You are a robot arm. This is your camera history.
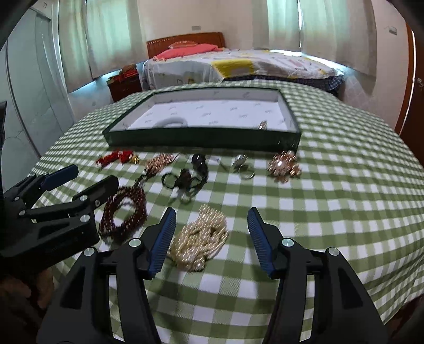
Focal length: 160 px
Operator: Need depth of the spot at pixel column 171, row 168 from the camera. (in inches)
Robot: 8.1 in
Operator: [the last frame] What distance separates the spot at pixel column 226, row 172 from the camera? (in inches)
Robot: 7.5 in
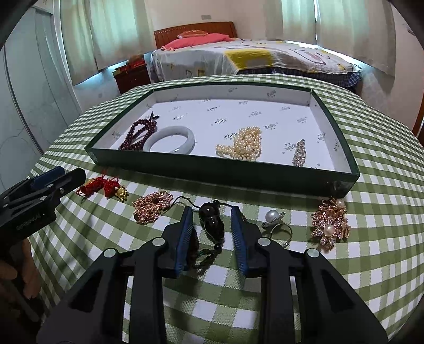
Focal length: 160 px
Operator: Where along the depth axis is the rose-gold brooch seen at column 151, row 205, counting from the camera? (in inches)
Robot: 5.5 in
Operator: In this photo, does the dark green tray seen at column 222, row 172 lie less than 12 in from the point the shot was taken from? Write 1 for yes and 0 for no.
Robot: 1
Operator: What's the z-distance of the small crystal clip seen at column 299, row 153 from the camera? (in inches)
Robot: 6.3 in
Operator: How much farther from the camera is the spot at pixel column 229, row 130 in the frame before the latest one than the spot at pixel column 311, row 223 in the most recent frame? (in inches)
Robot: 3.3 in
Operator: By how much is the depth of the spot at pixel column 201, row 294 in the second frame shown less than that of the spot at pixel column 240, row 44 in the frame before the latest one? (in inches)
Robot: 75.3 in
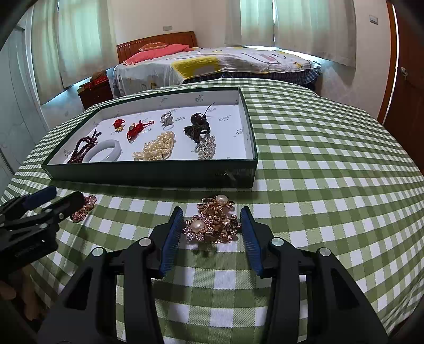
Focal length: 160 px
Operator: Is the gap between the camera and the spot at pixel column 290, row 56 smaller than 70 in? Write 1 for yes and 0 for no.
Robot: 1
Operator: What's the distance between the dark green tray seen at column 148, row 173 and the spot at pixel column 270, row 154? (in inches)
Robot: 5.3 in
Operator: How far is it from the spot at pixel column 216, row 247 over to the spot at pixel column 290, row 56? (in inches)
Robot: 61.5 in
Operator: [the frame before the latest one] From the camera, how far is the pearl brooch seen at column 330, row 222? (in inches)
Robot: 3.9 in
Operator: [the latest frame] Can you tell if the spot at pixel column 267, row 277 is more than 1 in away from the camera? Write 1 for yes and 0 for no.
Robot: 1
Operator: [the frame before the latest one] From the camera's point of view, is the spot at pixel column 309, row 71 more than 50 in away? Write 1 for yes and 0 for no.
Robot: 0
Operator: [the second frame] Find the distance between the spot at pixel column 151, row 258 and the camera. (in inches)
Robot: 2.5 in
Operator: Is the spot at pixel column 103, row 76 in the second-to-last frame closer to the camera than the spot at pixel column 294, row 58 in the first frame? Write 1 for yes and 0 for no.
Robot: 0
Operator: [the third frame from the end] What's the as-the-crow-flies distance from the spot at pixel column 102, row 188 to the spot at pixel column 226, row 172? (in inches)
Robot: 5.3 in
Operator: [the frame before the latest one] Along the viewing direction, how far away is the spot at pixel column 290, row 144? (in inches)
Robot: 7.1 in
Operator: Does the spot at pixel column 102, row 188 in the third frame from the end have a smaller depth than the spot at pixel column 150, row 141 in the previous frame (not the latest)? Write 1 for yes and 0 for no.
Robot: 1
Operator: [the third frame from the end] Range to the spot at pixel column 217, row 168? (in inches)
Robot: 7.8 in
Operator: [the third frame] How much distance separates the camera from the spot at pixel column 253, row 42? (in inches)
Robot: 54.9 in
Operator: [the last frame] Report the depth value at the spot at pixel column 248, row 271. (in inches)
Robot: 3.8 in
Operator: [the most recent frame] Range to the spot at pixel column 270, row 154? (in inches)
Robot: 7.2 in
